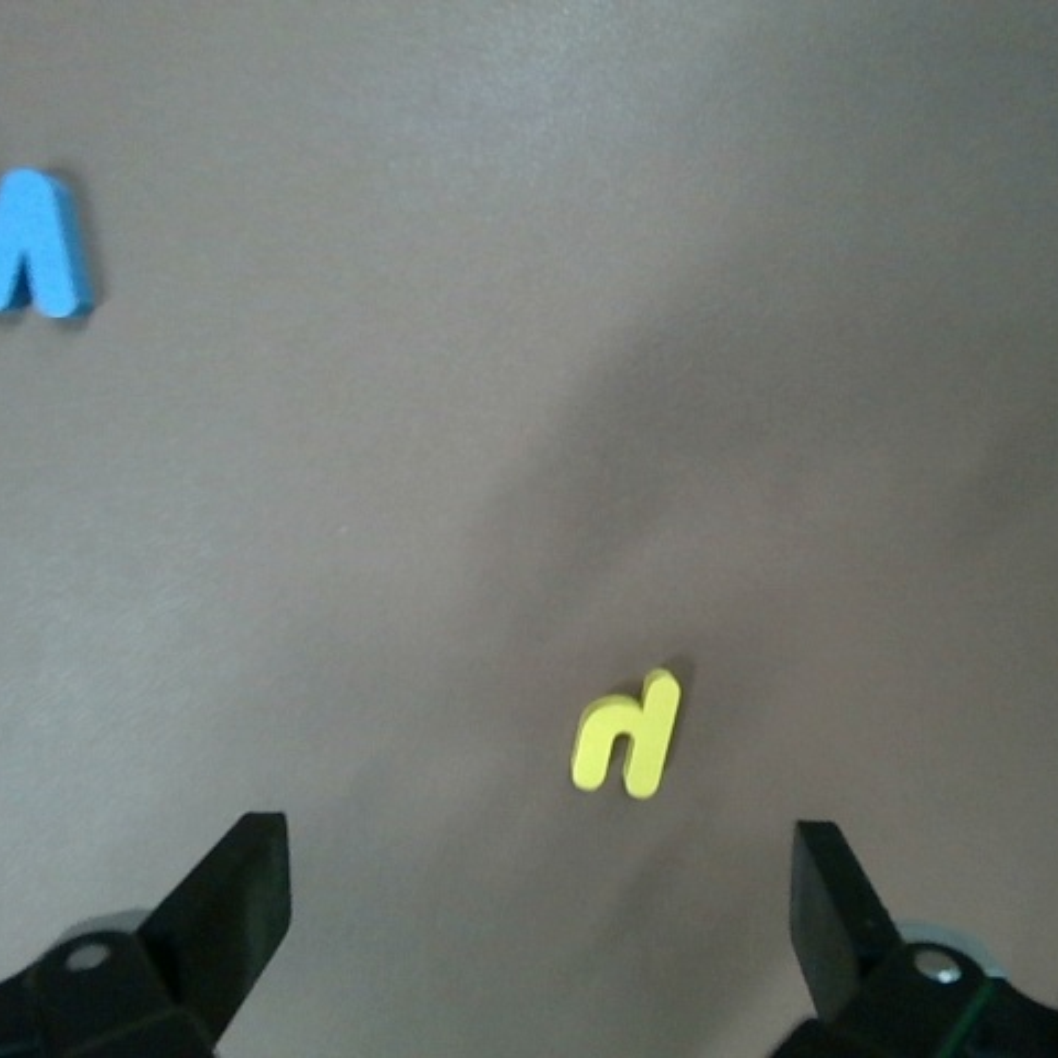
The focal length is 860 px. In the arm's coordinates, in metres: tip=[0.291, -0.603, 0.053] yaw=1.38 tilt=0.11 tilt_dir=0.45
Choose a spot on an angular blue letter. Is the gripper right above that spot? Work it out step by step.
Angular blue letter: pixel (18, 254)
Spot straight below the gripper: (540, 733)
Error right in the picture ≈ -0.111 m
Error up in the picture ≈ 0.122 m
Picture right, in the arm's axes = (cos(yaw), sin(yaw)) = (cos(1.38), sin(1.38)) = (0.190, 0.982)
Picture up, in the arm's axes = (-sin(yaw), cos(yaw)) = (-0.982, 0.190)
Move = error right × picture right + error up × picture up = -0.111 × (0.190, 0.982) + 0.122 × (-0.982, 0.190) = (-0.141, -0.086) m
New position = tip + move = (0.291, -0.603) + (-0.141, -0.086) = (0.150, -0.689) m
Distance to move = √((-0.141)² + (-0.086)²) = 0.165 m
Lined up (within 0.02 m)? 0.165 ≥ 0.02, so no
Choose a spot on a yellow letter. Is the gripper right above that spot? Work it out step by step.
Yellow letter: pixel (649, 717)
Spot straight below the gripper: (540, 733)
Error right in the picture ≈ 0.028 m
Error up in the picture ≈ 0.005 m
Picture right, in the arm's axes = (cos(yaw), sin(yaw)) = (cos(1.38), sin(1.38)) = (0.190, 0.982)
Picture up, in the arm's axes = (-sin(yaw), cos(yaw)) = (-0.982, 0.190)
Move = error right × picture right + error up × picture up = 0.028 × (0.190, 0.982) + 0.005 × (-0.982, 0.190) = (0.000, 0.028) m
New position = tip + move = (0.291, -0.603) + (0.000, 0.028) = (0.291, -0.575) m
Distance to move = √(0.000² + 0.028²) = 0.028 m
Lined up (within 0.02 m)? 0.028 ≥ 0.02, so no
